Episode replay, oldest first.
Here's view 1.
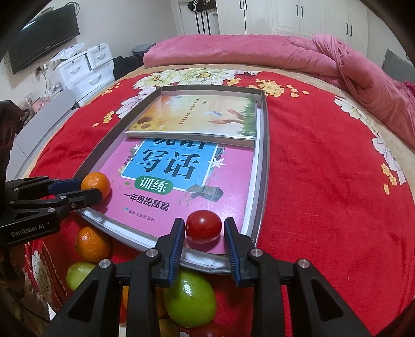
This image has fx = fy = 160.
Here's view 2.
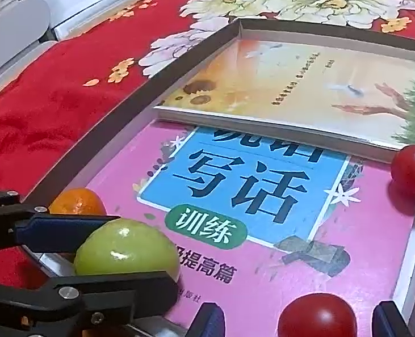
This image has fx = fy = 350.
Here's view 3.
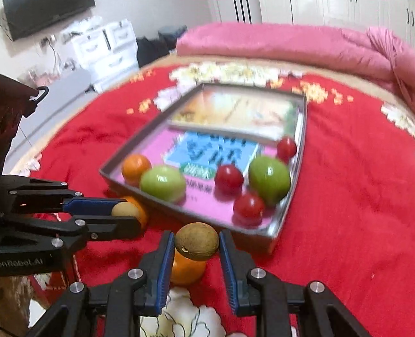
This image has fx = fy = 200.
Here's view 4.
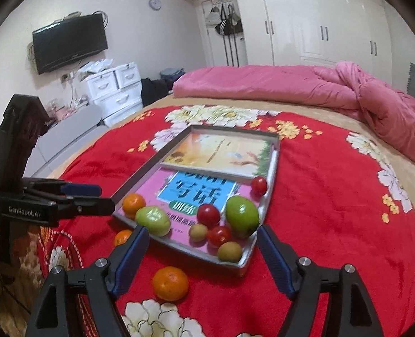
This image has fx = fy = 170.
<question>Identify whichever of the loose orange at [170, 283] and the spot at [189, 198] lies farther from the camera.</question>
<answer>The spot at [189, 198] is deeper.</answer>
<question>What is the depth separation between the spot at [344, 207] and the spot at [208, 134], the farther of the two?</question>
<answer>My estimate is 22.5 cm.</answer>
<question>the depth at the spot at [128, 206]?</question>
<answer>Somewhere near 22.9 cm.</answer>
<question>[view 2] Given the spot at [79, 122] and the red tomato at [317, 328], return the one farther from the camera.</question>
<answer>It would be the spot at [79, 122].</answer>
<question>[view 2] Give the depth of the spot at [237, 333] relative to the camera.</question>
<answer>About 14.0 cm from the camera.</answer>
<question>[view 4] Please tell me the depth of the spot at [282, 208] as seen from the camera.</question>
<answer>Around 22.3 cm.</answer>
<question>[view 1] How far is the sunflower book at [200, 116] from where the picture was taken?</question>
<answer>Estimated at 23.8 cm.</answer>
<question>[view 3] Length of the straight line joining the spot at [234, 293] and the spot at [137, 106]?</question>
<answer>Roughly 42.8 cm.</answer>
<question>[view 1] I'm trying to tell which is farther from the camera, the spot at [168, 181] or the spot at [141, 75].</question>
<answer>The spot at [141, 75] is farther.</answer>
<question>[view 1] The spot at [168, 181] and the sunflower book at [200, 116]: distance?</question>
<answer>I'd say 12.3 cm.</answer>
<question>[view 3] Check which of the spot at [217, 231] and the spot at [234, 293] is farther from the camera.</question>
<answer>It would be the spot at [217, 231].</answer>
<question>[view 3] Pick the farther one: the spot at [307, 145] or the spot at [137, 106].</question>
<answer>The spot at [137, 106], I'd say.</answer>
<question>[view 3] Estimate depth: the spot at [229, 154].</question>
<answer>Roughly 26.3 cm.</answer>
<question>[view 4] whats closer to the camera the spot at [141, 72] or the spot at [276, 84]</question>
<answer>The spot at [276, 84] is closer to the camera.</answer>
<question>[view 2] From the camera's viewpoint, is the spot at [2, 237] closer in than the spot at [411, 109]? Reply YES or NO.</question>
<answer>YES.</answer>
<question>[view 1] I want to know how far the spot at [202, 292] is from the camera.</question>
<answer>The camera is 9.0 cm from the spot at [202, 292].</answer>
